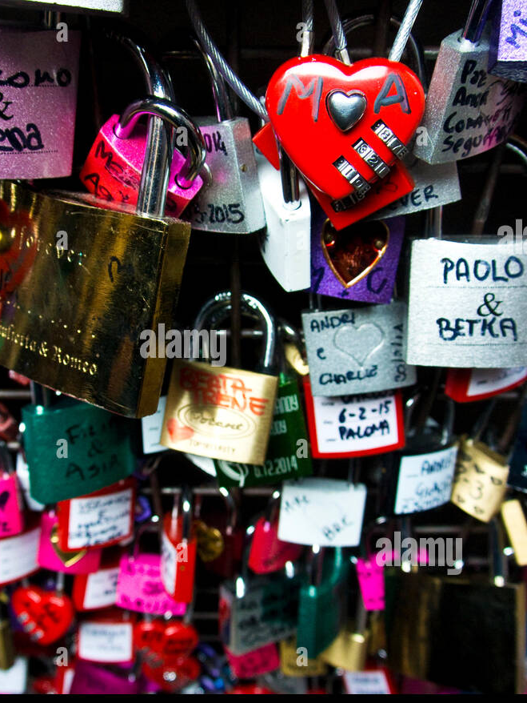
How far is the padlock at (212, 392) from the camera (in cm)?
27.3
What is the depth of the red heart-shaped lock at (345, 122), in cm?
23.0
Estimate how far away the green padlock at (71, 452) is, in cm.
28.8
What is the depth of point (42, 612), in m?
0.360
